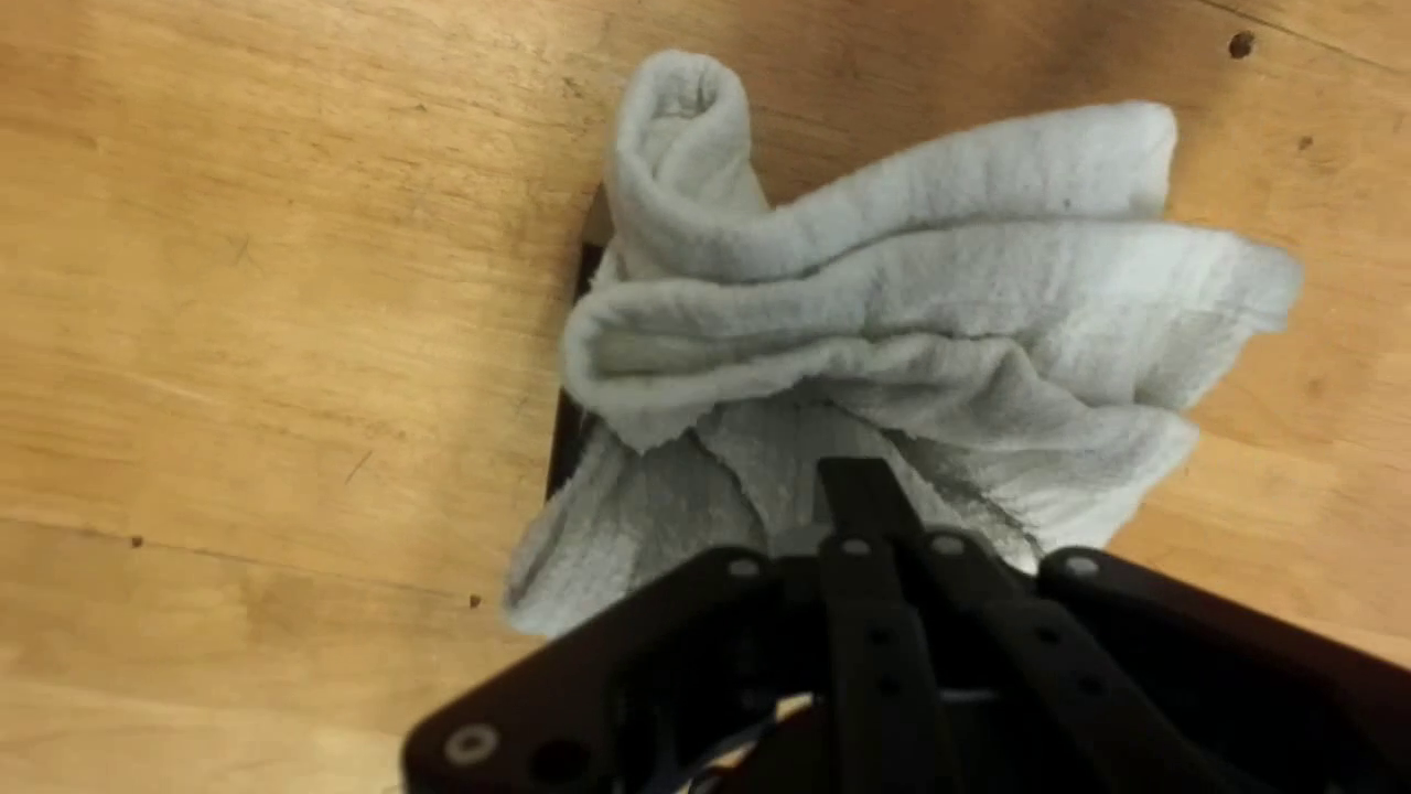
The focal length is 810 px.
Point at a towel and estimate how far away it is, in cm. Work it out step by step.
Location: (957, 321)
Edges: (562, 338), (1191, 406)
Apparent size = √((1191 − 562)² + (406 − 338)²) = 633 px
Actual size ≈ 13.5 cm
Depth = focal length × actual size ÷ apparent size = 810 × 13.5 ÷ 633 = 17.3 cm
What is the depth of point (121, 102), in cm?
27.0
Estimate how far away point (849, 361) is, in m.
0.17
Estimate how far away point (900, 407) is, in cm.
17.8
